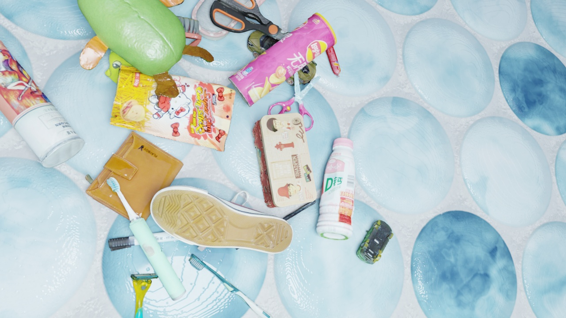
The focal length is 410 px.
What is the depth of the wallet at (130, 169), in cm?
69.0
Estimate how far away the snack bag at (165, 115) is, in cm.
72.7
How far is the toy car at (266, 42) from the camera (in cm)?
83.8
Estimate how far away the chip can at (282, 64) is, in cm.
77.7
